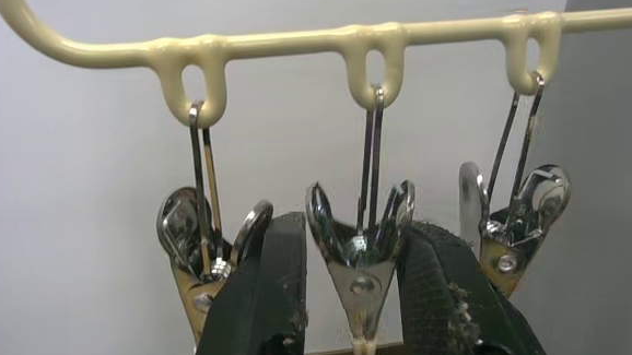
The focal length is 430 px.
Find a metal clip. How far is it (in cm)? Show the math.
Pixel: (355, 274)
Opposite edges: (317, 245), (412, 214)
Span in the image = √((412 − 317)² + (245 − 214)²) = 100 px
Real span ≈ 2.2 cm
Distance from the camera = focal length × real span ÷ span in the image = 430 × 2.2 ÷ 100 = 9.5 cm
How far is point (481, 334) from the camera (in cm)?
6.4
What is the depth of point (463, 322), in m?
0.066
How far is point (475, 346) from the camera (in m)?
0.063
